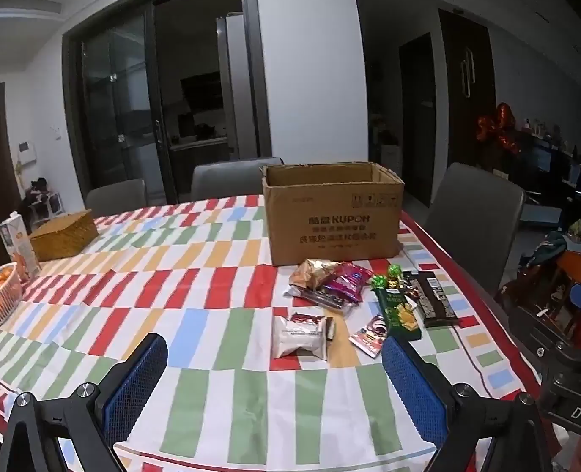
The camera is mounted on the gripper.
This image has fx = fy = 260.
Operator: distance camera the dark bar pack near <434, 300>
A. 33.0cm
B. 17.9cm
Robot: A.
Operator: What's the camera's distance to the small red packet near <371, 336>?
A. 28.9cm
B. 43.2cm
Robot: A.
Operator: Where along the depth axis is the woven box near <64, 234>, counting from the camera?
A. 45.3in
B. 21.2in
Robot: B.
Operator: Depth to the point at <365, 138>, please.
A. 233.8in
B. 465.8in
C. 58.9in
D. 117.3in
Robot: C.
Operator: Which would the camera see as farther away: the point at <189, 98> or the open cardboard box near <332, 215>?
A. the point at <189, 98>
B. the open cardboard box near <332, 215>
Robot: A.
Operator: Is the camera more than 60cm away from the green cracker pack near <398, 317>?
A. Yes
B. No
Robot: B.
